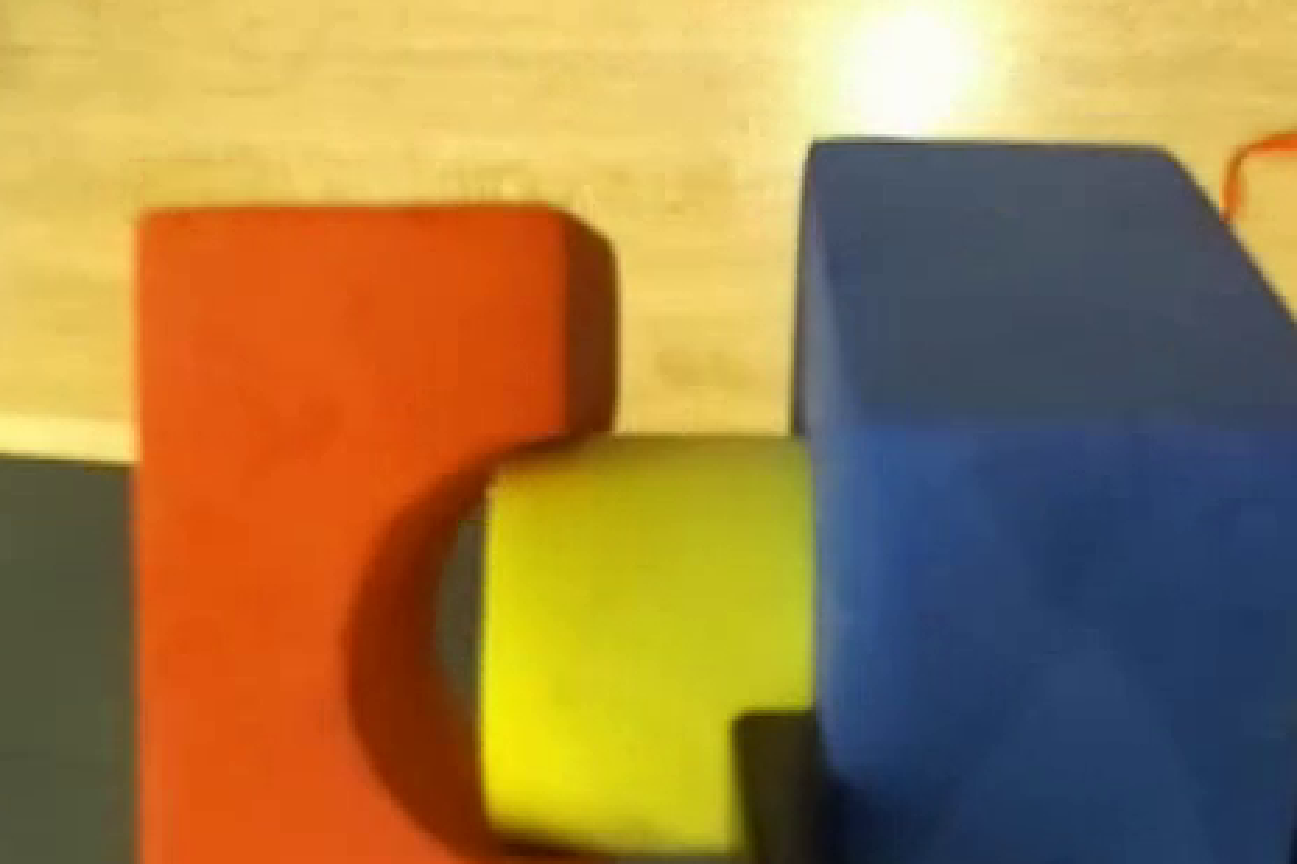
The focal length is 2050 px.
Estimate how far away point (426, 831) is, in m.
0.175
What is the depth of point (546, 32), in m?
0.536
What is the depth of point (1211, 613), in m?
0.145
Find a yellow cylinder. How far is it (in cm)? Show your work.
Pixel: (652, 644)
Edges: (644, 437), (644, 854)
Span in pixels = 854 - 437 = 417 px
True span ≈ 3.4 cm
Depth = focal length · true span / span in pixels = 2050 · 3.4 / 417 = 16.7 cm
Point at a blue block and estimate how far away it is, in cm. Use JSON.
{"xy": [1088, 689], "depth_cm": 14.8}
